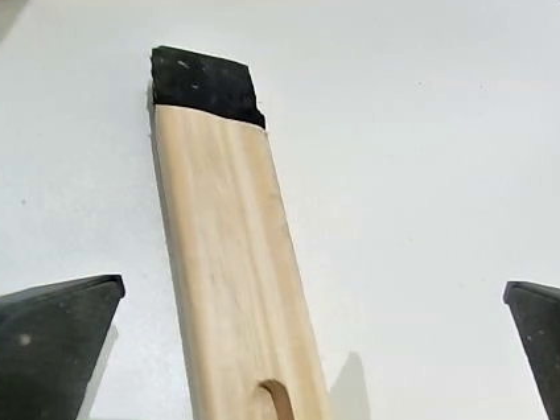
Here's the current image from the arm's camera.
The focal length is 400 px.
Operator: What's the real length of the black end cap at column 204, row 82, longest dimension?
Options: 2 cm | 4 cm
Robot: 4 cm
Operator: Where along the depth axis is the black end cap at column 204, row 82, counting from the camera?
Options: 15 cm | 42 cm | 25 cm
Robot: 15 cm
